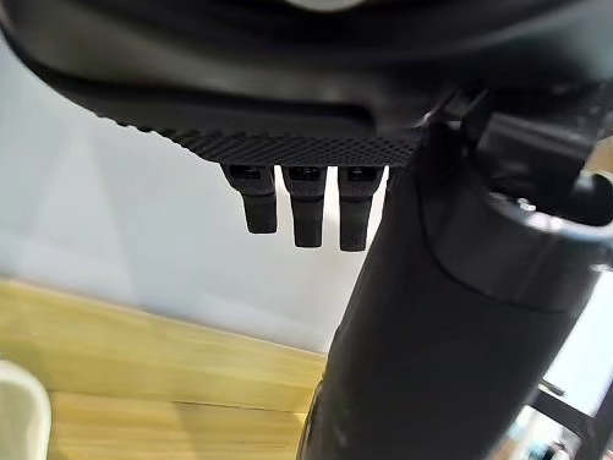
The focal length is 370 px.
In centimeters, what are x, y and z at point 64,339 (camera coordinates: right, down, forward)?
(-19.5, 8.8, 32.1)

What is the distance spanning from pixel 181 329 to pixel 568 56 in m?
0.382

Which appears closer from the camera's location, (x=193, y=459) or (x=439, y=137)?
(x=439, y=137)

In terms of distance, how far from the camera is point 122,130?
0.333 m

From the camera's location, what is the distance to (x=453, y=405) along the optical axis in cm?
7.1

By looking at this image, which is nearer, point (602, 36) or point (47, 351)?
point (602, 36)

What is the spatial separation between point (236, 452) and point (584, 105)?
383 mm

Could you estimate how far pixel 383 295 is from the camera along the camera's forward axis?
7.0 centimetres

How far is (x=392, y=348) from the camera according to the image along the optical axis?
0.232 feet

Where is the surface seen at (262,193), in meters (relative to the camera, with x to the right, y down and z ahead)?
(-0.017, -0.014, 0.145)

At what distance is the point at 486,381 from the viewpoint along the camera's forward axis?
6.6 centimetres

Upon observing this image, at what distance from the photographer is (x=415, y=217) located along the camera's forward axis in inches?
2.43

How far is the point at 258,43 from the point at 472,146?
0.033 m

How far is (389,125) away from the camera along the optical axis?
0.057m

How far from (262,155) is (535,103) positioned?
5.3cm

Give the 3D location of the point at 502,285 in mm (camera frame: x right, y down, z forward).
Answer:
(31, 9, 58)

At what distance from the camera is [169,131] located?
0.223ft

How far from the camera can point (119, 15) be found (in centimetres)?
4.7

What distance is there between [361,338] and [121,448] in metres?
0.297

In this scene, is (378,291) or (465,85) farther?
(378,291)

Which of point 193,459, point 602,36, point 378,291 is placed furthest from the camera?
point 193,459

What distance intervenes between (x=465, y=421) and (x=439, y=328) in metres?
0.023

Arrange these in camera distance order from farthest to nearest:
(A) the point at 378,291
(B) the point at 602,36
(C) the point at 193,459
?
(C) the point at 193,459 → (A) the point at 378,291 → (B) the point at 602,36
